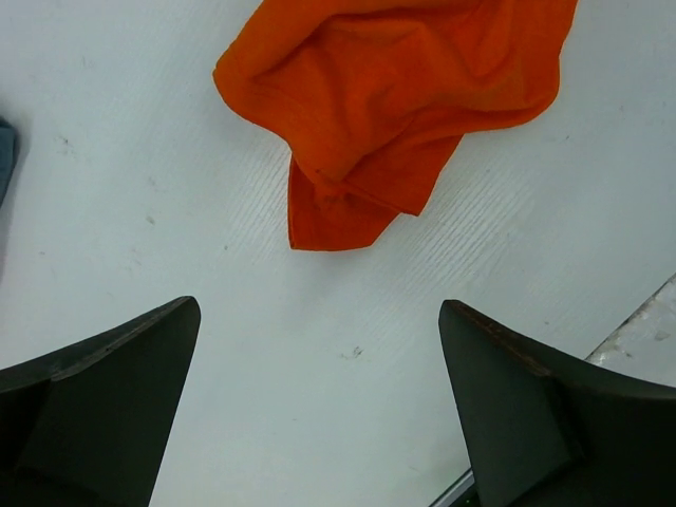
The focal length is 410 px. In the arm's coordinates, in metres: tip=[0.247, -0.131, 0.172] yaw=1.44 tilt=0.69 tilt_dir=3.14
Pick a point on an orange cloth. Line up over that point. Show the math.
Orange cloth: at (372, 87)
Where the gripper would land: (347, 242)
Offset right in the picture: about 0.016 m
Offset up in the picture: about 0.096 m
Picture right, in the arm's axes = (cos(yaw), sin(yaw)) = (cos(1.44), sin(1.44)) = (0.130, 0.991)
Picture up, in the arm's axes = (-sin(yaw), cos(yaw)) = (-0.991, 0.130)
Move = offset right * picture right + offset up * picture up = 0.016 * (0.130, 0.991) + 0.096 * (-0.991, 0.130) = (-0.093, 0.028) m
New position = tip + move = (0.247, -0.131) + (-0.093, 0.028) = (0.154, -0.103) m
Distance to move = sqrt((-0.093)^2 + 0.028^2) = 0.097 m
Already lined up (within 0.02 m)? 0.097 >= 0.02, so no
